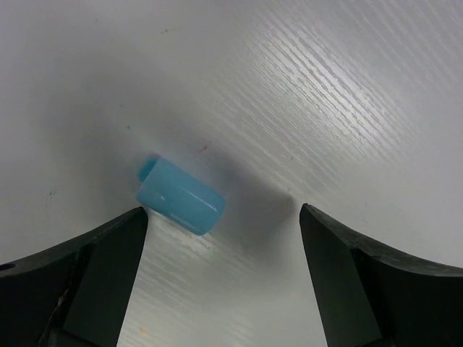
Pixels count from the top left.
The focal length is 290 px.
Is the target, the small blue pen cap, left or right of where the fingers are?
left
